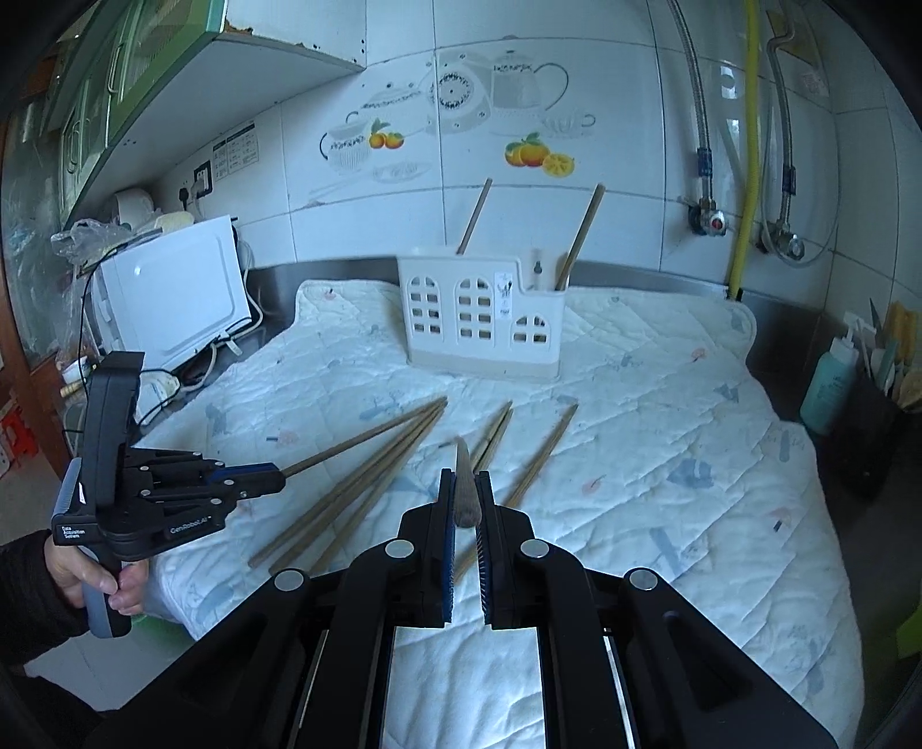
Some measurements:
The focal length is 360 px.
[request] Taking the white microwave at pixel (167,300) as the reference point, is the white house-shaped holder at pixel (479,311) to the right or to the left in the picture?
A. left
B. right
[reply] B
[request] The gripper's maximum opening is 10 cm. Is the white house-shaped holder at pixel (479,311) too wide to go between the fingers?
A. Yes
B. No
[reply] A
